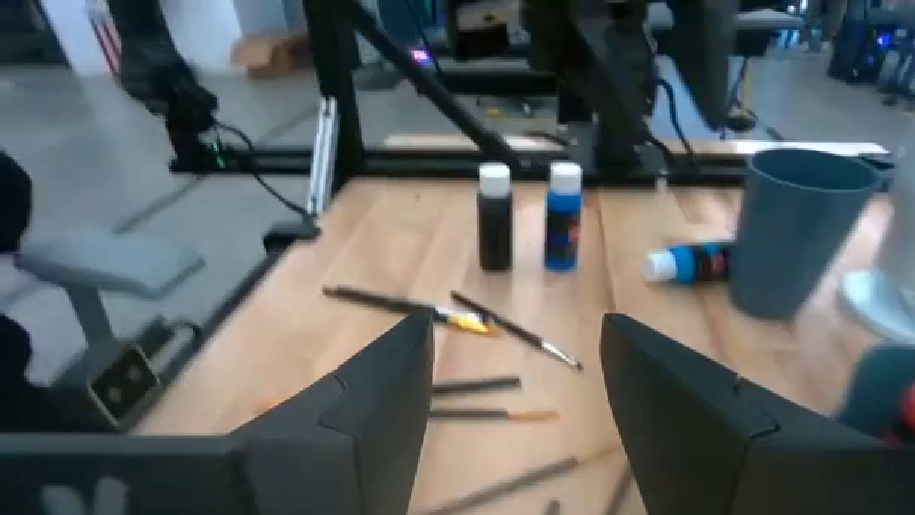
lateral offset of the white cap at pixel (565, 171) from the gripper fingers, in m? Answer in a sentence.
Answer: With respect to the gripper tips, the lateral displacement of the white cap at pixel (565, 171) is 0.063 metres right.
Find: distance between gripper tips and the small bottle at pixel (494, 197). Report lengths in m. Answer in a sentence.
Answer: Measured from the fingertips, the small bottle at pixel (494, 197) is 0.335 metres away.
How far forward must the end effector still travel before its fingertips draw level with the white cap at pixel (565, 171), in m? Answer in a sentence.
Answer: Projected onto the approach axis, the distance from the fingertips to the white cap at pixel (565, 171) comes to 0.330 metres.
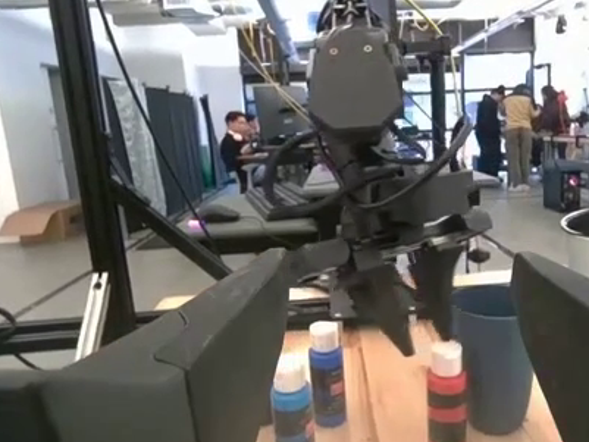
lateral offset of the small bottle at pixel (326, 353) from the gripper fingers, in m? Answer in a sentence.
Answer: With respect to the gripper tips, the lateral displacement of the small bottle at pixel (326, 353) is 0.045 metres left.
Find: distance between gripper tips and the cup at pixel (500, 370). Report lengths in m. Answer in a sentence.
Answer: Measured from the fingertips, the cup at pixel (500, 370) is 0.334 metres away.
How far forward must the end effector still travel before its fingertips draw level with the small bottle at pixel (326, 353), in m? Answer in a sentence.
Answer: Projected onto the approach axis, the distance from the fingertips to the small bottle at pixel (326, 353) comes to 0.278 metres.
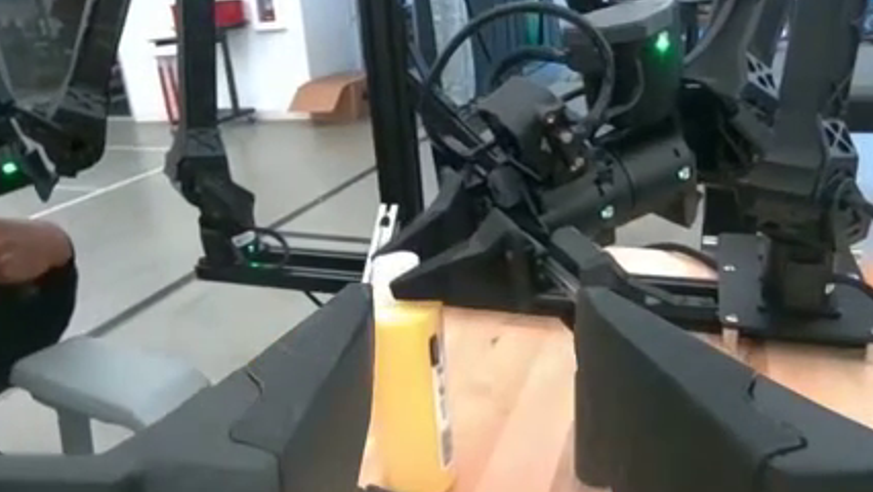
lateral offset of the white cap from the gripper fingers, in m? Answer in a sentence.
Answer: With respect to the gripper tips, the lateral displacement of the white cap is 0.028 metres left.
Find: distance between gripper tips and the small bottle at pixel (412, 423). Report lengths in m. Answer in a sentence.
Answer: Measured from the fingertips, the small bottle at pixel (412, 423) is 0.325 metres away.
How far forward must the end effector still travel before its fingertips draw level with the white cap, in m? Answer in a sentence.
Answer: Projected onto the approach axis, the distance from the fingertips to the white cap comes to 0.265 metres.
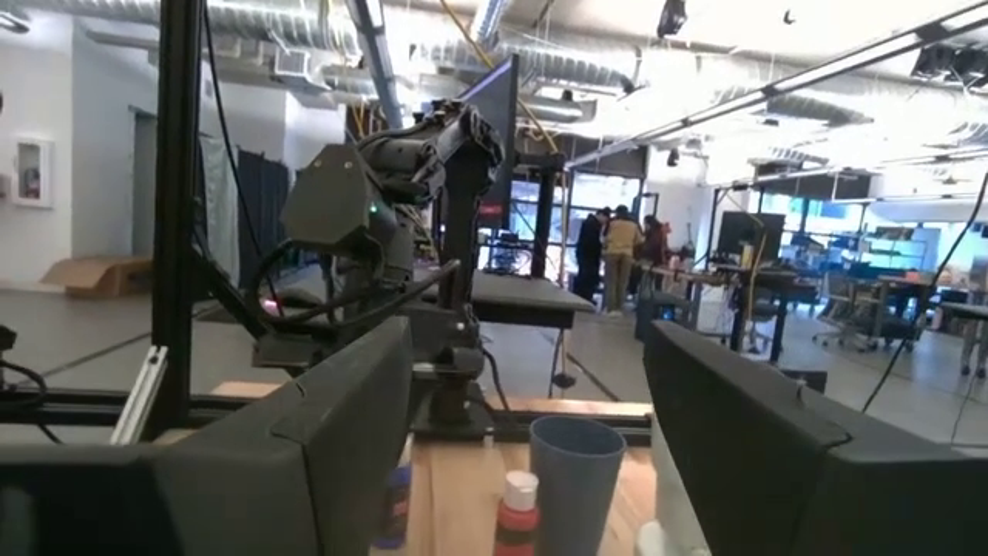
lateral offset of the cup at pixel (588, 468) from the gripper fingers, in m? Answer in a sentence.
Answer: With respect to the gripper tips, the lateral displacement of the cup at pixel (588, 468) is 0.069 metres right.
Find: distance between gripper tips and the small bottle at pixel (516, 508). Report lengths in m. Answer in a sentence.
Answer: Measured from the fingertips, the small bottle at pixel (516, 508) is 0.332 metres away.
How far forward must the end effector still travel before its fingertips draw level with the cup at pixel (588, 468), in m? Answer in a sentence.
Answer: Projected onto the approach axis, the distance from the fingertips to the cup at pixel (588, 468) comes to 0.227 metres.
